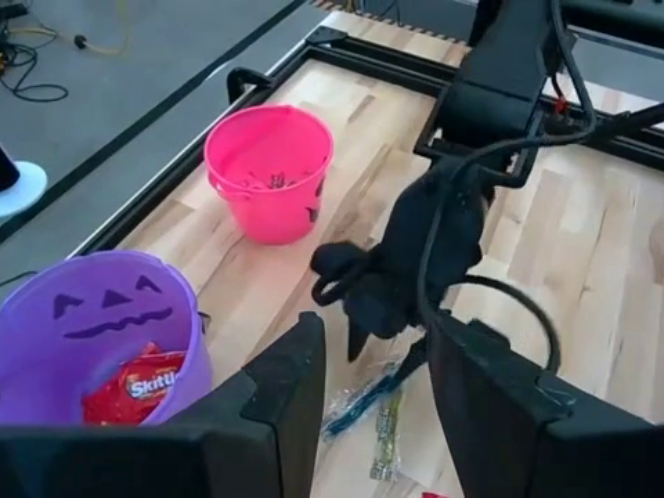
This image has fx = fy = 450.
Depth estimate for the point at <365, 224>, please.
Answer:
0.591 meters.
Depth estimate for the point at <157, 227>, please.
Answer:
0.582 meters.
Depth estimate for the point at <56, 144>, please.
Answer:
1.950 meters.
